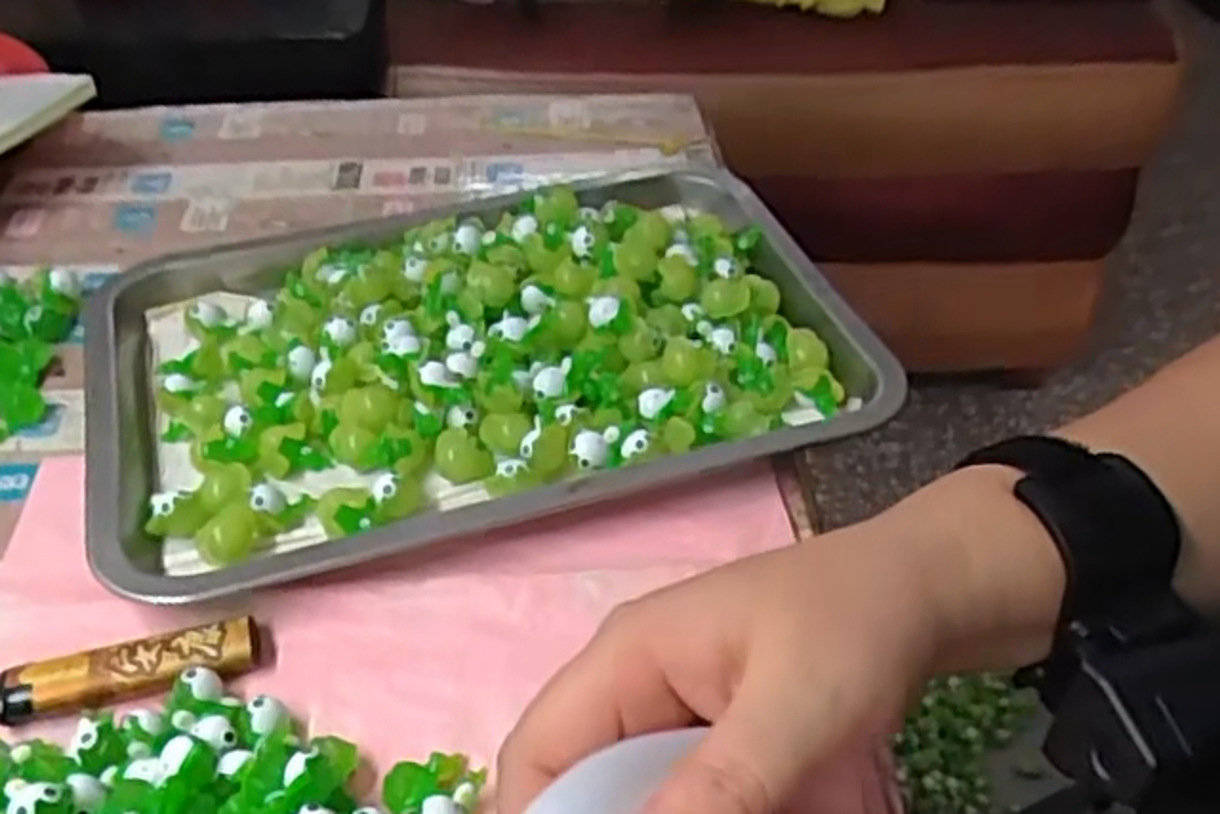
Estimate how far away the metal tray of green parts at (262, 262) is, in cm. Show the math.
Endpoints: (86, 529), (890, 349)
True size ~ 35.6 cm
Size in pixels = sqrt((890 - 86)**2 + (529 - 349)**2) = 824 px
Focal length ~ 1080 px
Distance from the camera = focal length * true size / size in pixels = 1080 * 35.6 / 824 = 46.7 cm
